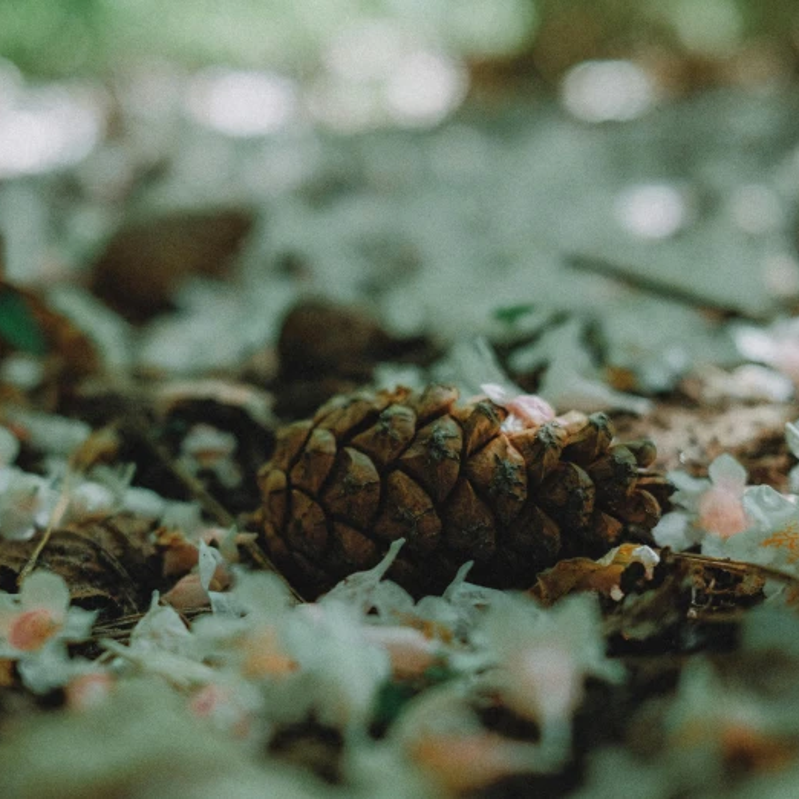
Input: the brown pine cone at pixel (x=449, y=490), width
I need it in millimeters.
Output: 35 millimeters
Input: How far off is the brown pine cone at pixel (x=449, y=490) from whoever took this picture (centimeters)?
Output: 19.5 centimeters
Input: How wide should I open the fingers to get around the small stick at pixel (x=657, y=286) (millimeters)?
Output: 4 millimeters
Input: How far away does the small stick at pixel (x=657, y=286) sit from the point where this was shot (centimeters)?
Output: 31.4 centimeters
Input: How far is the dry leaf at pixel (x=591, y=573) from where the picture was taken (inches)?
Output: 7.4 inches
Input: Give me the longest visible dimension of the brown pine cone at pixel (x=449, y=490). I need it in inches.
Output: 2.8 inches
